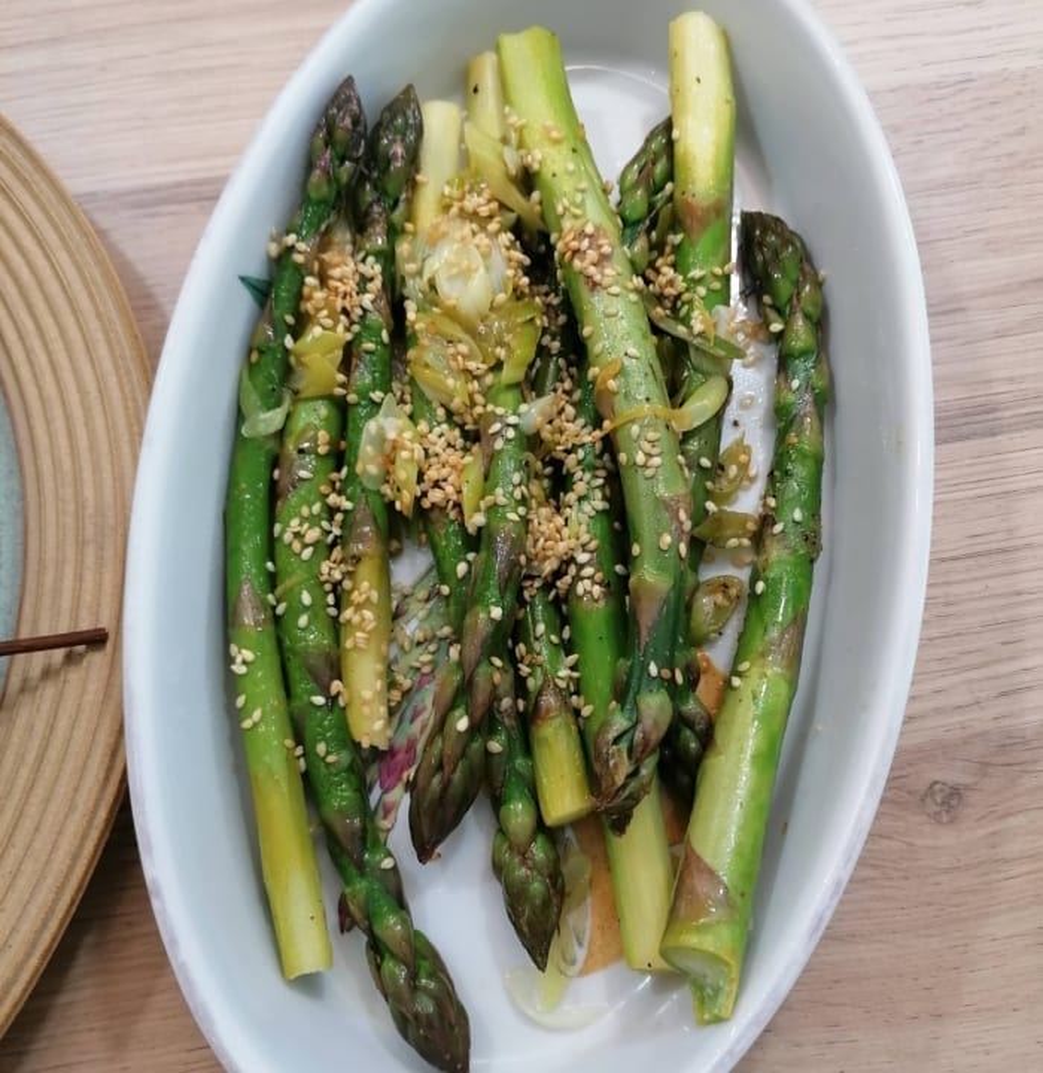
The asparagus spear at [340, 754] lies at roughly 12.8 inches from the camera.
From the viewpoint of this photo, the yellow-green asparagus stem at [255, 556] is 13.1 inches away.
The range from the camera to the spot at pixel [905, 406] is 12.5 inches.
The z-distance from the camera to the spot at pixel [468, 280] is 13.3 inches.
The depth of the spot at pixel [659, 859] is 12.6 inches.
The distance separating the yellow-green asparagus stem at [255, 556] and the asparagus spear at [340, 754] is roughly 1.7 inches.
